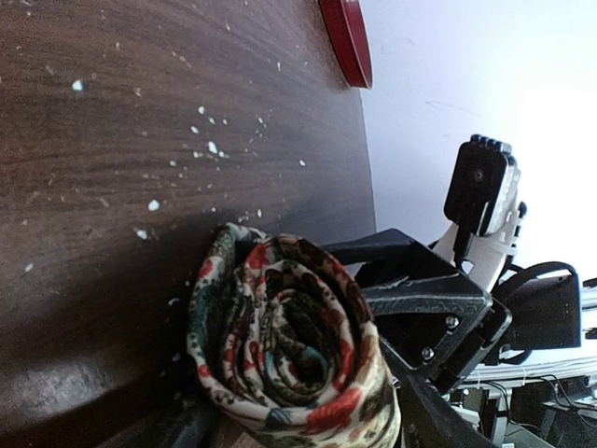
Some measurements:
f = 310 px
Input: To reach the patterned fabric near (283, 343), how far do I go left or right, up or down, forward or back in inches?
Output: Left by 0.3 in; up by 0.8 in; forward by 0.2 in.
